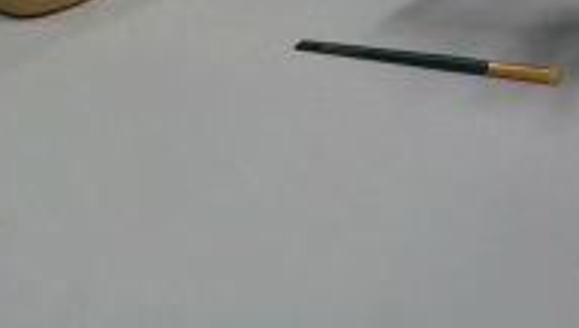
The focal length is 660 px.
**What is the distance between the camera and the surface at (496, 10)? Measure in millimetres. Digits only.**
478

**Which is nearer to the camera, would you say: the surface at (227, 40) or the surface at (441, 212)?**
surface at (441, 212)

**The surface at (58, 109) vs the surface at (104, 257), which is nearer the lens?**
surface at (104, 257)

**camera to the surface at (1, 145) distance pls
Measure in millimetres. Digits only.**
264

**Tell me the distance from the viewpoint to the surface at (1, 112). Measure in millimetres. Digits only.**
284

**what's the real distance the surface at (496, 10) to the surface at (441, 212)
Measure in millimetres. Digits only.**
255

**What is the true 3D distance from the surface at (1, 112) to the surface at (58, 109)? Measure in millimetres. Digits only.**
25

